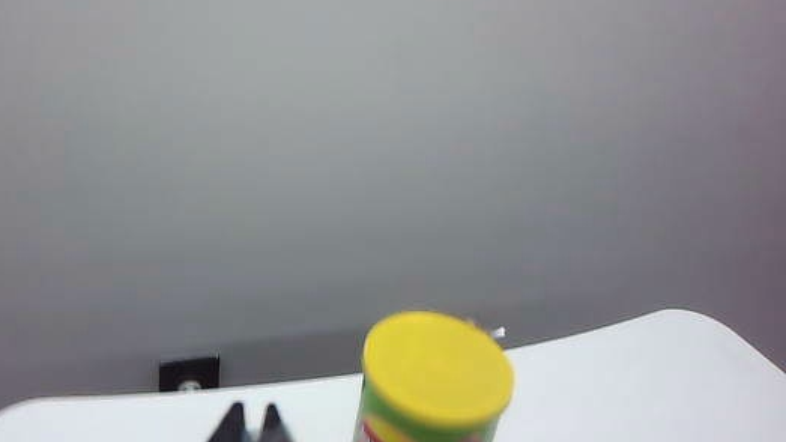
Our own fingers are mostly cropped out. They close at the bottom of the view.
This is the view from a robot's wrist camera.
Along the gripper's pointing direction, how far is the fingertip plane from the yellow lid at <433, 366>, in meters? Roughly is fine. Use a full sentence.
The fingertips would draw even with the yellow lid at <433, 366> after a forward move of 0.17 m.

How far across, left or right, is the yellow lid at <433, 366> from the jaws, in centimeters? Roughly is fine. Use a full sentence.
To line the gripper up with the yellow lid at <433, 366>, it needs to move 6 cm to the right.

